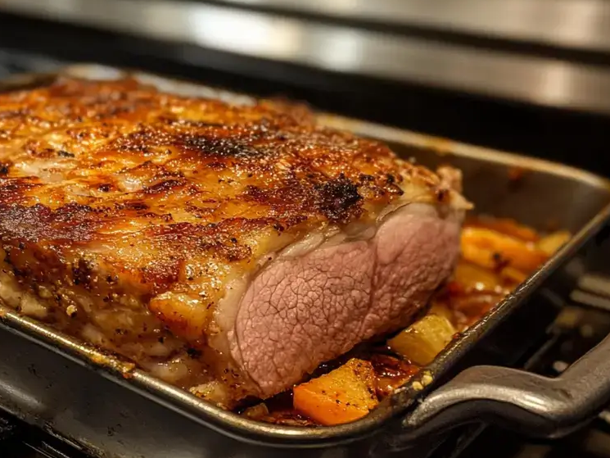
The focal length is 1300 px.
From where this photo was taken, how far away is the potato chunk at (424,339)? A rough figure will do. Spell it out.
Answer:
fifty-three centimetres
